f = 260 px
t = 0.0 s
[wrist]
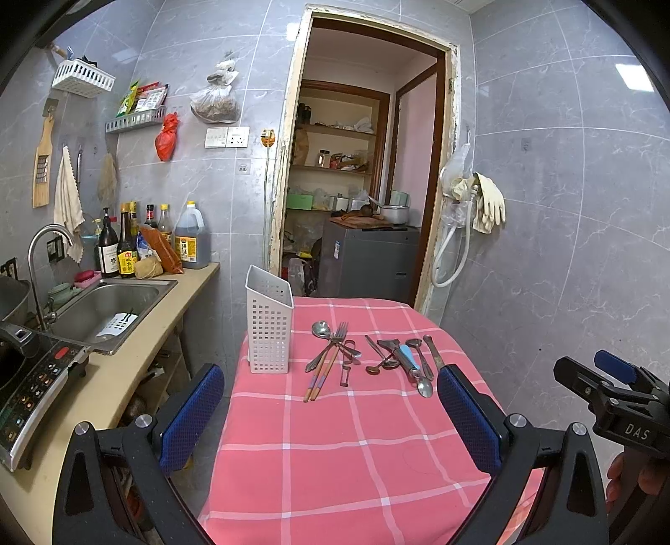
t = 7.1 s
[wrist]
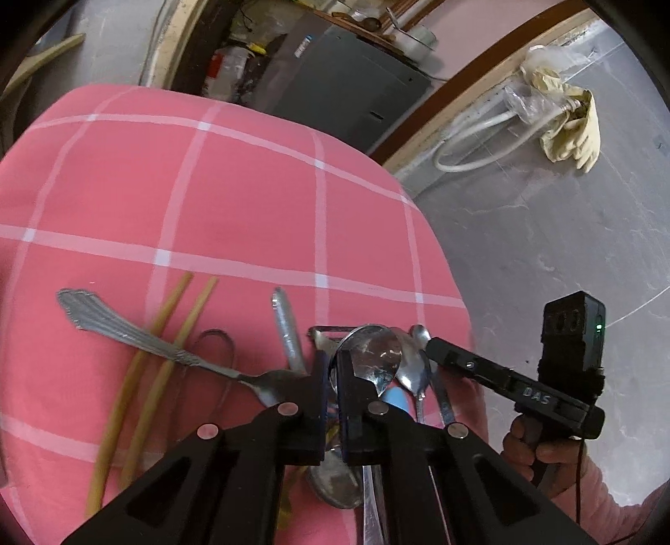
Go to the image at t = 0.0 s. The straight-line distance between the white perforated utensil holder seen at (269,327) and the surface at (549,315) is 82.1cm.
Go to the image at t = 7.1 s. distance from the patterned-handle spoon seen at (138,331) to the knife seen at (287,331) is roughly 8.2cm
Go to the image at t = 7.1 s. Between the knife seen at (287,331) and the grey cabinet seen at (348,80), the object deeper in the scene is the grey cabinet.
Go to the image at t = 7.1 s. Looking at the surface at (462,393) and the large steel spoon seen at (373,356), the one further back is the surface at (462,393).
